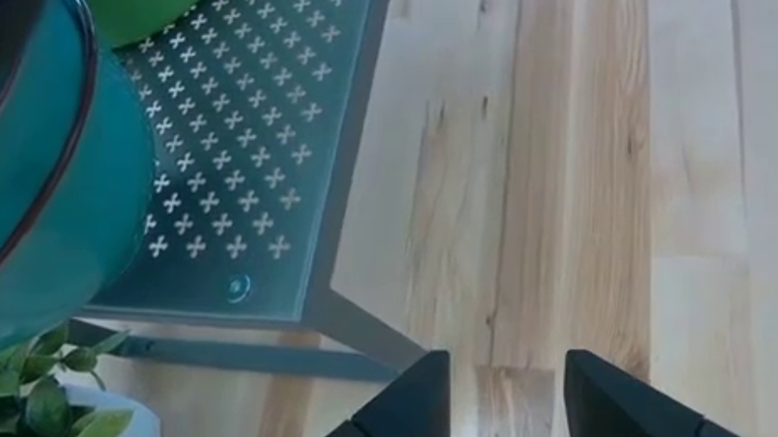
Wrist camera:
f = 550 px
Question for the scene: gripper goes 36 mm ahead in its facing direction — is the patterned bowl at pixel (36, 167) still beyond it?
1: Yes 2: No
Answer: 2: No
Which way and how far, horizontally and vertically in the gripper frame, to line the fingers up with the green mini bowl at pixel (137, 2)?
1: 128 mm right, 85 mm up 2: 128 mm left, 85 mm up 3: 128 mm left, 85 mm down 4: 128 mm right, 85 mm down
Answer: 2: 128 mm left, 85 mm up
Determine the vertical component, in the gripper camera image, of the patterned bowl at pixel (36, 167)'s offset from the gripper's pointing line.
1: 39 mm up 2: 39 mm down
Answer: 1: 39 mm up
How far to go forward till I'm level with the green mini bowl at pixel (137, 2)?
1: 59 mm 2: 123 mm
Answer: 2: 123 mm
